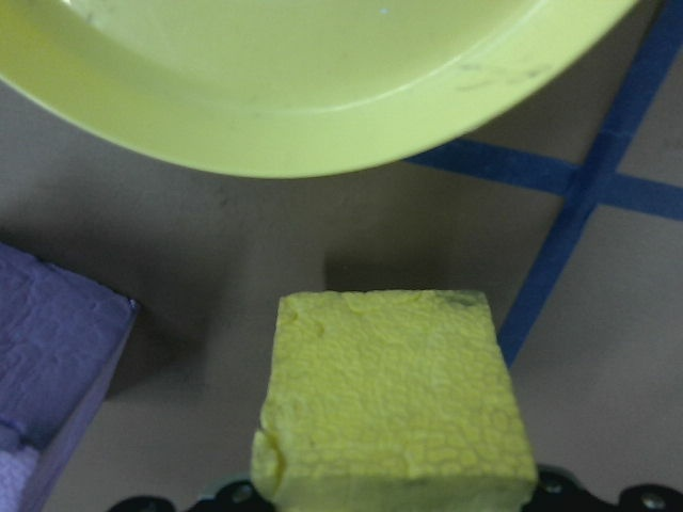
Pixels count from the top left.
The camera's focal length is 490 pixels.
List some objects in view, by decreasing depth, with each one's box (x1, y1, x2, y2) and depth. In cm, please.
1. purple foam block: [0, 244, 137, 512], 14.6 cm
2. yellow plate: [0, 0, 636, 177], 12.5 cm

